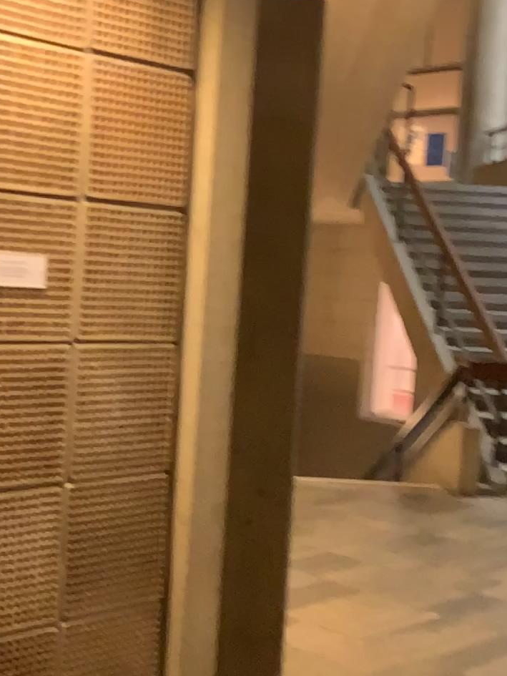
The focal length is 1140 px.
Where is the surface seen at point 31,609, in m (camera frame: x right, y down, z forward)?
(-0.39, 0.48, 1.97)

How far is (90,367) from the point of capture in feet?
6.63

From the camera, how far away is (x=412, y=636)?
471cm

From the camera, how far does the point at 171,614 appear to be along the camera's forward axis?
220 centimetres

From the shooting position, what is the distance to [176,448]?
2183 millimetres

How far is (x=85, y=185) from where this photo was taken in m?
1.98

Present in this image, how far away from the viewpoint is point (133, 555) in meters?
2.14

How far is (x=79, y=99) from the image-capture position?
6.41ft

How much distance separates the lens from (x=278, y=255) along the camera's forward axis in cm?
341

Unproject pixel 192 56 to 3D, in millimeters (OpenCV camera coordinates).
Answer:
(-115, -524, 2138)

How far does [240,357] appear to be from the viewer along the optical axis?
3.26m
